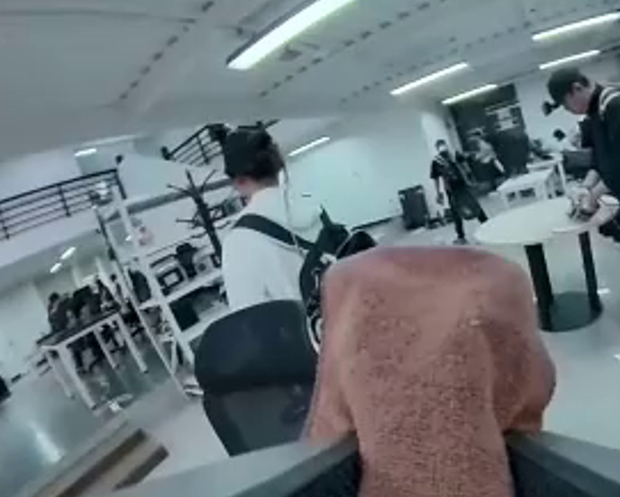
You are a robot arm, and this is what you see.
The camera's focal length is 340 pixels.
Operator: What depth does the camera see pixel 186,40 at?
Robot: 2.57 m
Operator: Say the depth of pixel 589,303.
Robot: 1.81 m
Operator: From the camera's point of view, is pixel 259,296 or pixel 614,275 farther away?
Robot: Pixel 614,275
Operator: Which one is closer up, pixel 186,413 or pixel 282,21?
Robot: Pixel 282,21
